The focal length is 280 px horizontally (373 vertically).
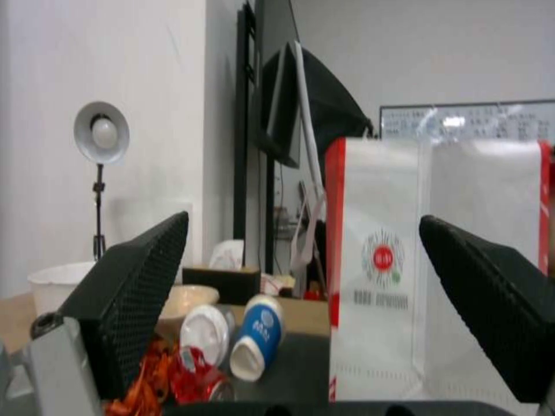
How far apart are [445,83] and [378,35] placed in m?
0.739

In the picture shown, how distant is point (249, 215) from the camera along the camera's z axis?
1248 mm

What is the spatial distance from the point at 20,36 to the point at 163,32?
61.3 cm

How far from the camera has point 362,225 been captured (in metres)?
0.296

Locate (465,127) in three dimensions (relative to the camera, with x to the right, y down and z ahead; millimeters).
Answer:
(1746, -559, 2571)

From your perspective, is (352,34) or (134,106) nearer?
(134,106)

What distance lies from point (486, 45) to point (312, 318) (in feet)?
9.709

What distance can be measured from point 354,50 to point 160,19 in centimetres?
235.2

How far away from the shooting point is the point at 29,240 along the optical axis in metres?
1.101

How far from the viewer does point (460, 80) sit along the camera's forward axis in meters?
2.630

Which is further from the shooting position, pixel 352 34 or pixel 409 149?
pixel 352 34

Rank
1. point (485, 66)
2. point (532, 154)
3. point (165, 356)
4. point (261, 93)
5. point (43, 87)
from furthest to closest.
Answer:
point (485, 66) > point (43, 87) > point (261, 93) > point (165, 356) > point (532, 154)

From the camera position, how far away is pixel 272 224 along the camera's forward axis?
1.557 metres

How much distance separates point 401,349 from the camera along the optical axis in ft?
0.936

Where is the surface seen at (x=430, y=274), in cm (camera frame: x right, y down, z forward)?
(15.4, 5.0, 28.0)

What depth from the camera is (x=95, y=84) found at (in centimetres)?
103.4

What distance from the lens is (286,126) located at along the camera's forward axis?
4.222ft

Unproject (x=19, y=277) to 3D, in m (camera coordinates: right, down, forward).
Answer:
(-1.028, 0.207, 1.115)

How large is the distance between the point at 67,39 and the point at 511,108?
3.232 metres

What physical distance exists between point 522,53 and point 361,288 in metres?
3.289

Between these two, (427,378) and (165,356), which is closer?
(427,378)

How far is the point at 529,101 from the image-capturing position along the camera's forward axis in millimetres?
2496

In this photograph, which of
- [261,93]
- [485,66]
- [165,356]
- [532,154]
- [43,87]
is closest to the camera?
[532,154]
